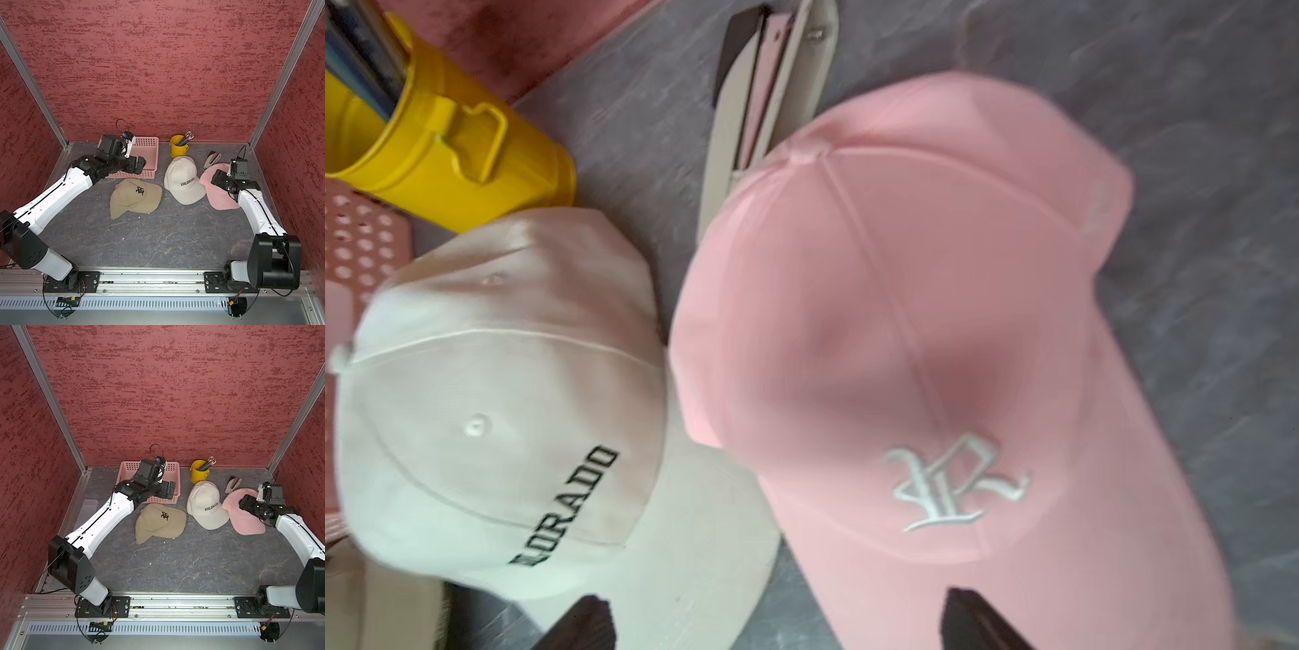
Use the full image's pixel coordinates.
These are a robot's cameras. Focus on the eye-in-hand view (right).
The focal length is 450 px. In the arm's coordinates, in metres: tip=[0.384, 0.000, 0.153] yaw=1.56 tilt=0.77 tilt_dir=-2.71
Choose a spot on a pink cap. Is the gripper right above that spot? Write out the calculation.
Pink cap: at (937, 360)
Where the gripper would land: (884, 536)
Offset right in the image ≈ 0.033 m
Offset up in the image ≈ 0.060 m
Image right, in the arm's axes = (cos(yaw), sin(yaw)) = (cos(1.56), sin(1.56)) = (0.011, 1.000)
Image up, in the arm's axes = (-sin(yaw), cos(yaw)) = (-1.000, 0.011)
Move = offset right · image right + offset up · image up = 0.033 · (0.011, 1.000) + 0.060 · (-1.000, 0.011) = (-0.060, 0.034) m
New position = tip + move = (0.384, 0.000) + (-0.060, 0.034) = (0.324, 0.034) m
Length of the move = √((-0.060)² + 0.034²) = 0.069 m
Lined up (within 0.02 m)? 0.069 ≥ 0.02, so no
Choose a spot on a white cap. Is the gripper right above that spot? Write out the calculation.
White cap: at (500, 404)
Where the gripper would land: (884, 536)
Offset right in the image ≈ -0.142 m
Offset up in the image ≈ 0.054 m
Image right, in the arm's axes = (cos(yaw), sin(yaw)) = (cos(1.56), sin(1.56)) = (0.011, 1.000)
Image up, in the arm's axes = (-sin(yaw), cos(yaw)) = (-1.000, 0.011)
Move = offset right · image right + offset up · image up = -0.142 · (0.011, 1.000) + 0.054 · (-1.000, 0.011) = (-0.056, -0.141) m
New position = tip + move = (0.384, 0.000) + (-0.056, -0.141) = (0.328, -0.141) m
Length of the move = √((-0.056)² + (-0.141)²) = 0.152 m
Lined up (within 0.02 m)? 0.152 ≥ 0.02, so no
